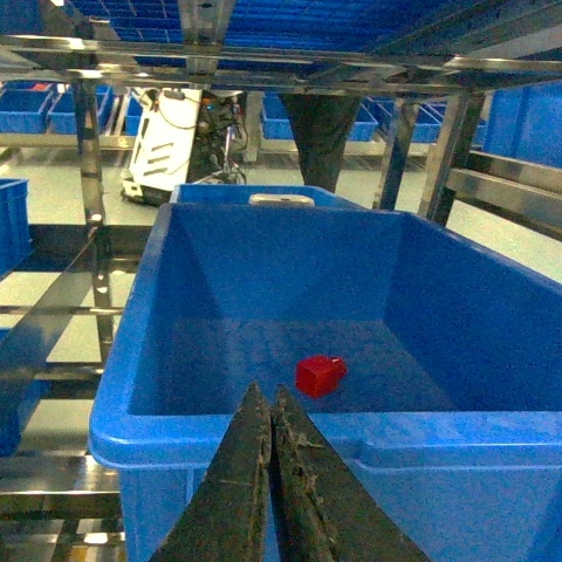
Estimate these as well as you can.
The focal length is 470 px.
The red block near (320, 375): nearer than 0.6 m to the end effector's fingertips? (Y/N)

Y.

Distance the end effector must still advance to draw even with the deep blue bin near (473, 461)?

Still 0.061 m.

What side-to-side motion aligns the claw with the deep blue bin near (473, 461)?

0.097 m right.

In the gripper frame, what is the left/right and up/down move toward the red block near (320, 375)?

Go 0.094 m right and 0.260 m down.

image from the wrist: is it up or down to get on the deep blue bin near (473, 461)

Nudge it down.

